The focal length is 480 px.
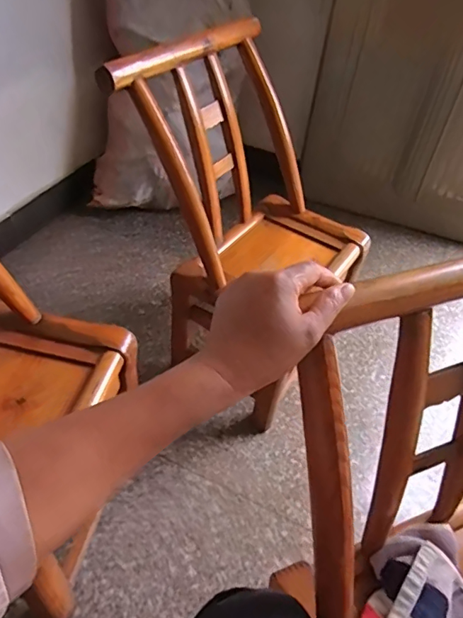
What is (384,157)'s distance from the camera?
1.569 meters

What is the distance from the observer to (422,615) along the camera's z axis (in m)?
0.521

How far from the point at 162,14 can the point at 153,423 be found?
136.1 centimetres

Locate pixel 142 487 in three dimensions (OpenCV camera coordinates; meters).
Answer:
(-0.179, 0.358, 0.961)

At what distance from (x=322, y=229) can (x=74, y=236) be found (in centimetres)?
81.6

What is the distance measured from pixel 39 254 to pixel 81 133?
1.389 feet

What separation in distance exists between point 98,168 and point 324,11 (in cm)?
84.7

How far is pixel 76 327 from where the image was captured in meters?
0.805

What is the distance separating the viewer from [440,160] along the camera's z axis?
1537 millimetres

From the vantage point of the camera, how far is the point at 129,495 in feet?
3.116

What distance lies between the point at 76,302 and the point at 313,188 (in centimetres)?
92.3

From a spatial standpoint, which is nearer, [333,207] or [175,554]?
[175,554]

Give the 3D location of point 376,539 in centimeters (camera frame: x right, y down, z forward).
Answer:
(17.7, 28.2, 58.4)

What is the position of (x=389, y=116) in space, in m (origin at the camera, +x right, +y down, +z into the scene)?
(0.493, -0.598, 1.487)

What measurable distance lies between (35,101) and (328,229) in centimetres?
93.2

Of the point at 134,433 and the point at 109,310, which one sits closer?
the point at 134,433

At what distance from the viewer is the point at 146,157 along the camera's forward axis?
1.473 m

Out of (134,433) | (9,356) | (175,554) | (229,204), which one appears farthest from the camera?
(229,204)

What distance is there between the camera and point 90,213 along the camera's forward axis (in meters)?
1.577

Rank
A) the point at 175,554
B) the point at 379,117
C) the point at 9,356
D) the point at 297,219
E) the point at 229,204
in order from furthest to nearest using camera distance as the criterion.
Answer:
the point at 229,204 → the point at 379,117 → the point at 297,219 → the point at 175,554 → the point at 9,356

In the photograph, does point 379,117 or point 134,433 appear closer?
point 134,433

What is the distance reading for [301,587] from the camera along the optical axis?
0.557 m

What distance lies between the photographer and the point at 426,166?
155.5 cm
